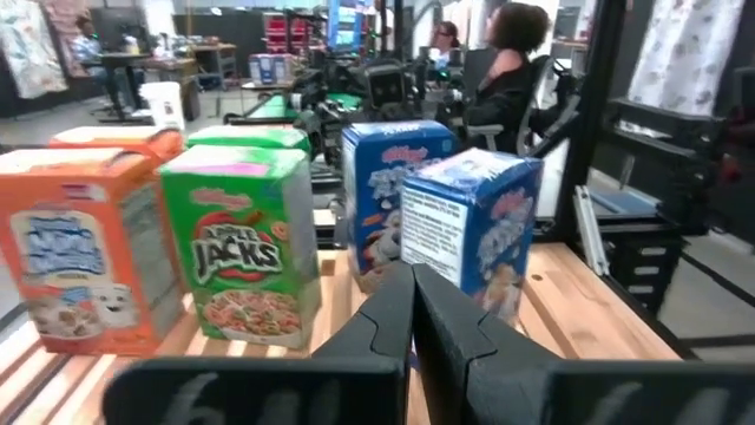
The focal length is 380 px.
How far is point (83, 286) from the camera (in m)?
0.22
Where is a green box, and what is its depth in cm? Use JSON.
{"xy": [242, 241], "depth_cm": 21.4}
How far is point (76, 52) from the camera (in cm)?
493.0
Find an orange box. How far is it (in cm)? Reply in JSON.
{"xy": [86, 255], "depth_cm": 21.3}
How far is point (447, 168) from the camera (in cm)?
18.8
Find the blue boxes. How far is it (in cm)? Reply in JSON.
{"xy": [468, 230], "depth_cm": 16.7}
